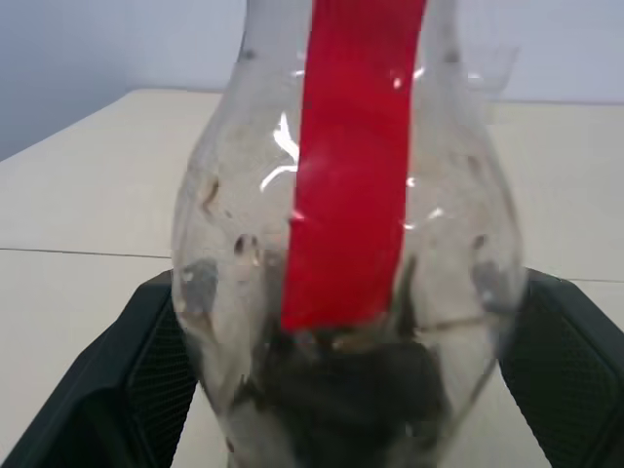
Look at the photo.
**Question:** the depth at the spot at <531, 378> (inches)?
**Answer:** 3.0in.

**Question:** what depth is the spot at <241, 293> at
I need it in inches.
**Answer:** 3.2in.

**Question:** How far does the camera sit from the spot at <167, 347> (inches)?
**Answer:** 2.7in.

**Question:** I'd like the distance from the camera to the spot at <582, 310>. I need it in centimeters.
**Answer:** 6.9cm.

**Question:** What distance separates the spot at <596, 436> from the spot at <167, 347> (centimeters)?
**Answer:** 7.4cm.

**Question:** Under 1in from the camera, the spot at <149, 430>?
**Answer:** No.

